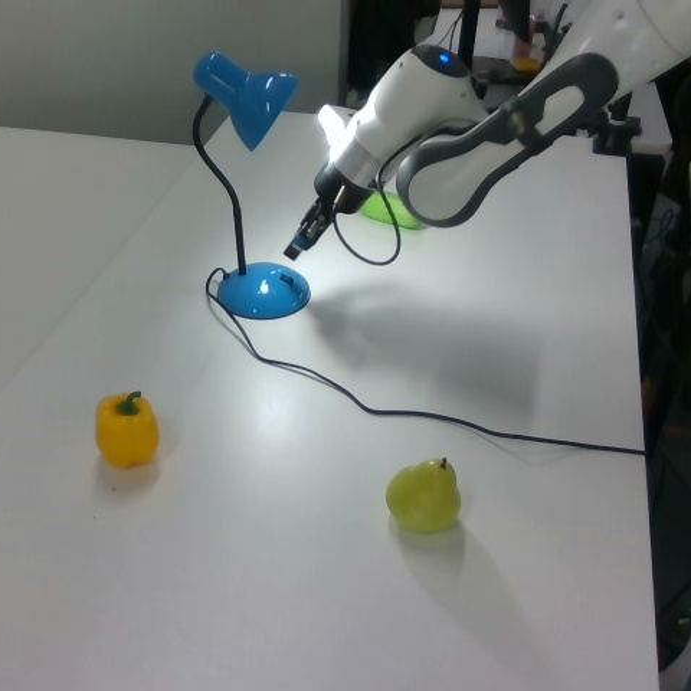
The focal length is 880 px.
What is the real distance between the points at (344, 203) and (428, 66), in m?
0.211
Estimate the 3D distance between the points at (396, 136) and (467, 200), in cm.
13.5
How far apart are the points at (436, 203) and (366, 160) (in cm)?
13.9
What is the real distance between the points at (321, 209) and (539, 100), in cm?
33.1
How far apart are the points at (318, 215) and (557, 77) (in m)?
0.365
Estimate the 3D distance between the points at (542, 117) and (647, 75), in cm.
11.2
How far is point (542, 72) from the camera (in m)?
0.919
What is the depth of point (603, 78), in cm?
88.6
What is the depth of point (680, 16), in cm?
85.4
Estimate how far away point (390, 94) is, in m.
1.037
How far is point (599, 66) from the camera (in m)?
0.883
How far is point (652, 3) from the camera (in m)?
0.860
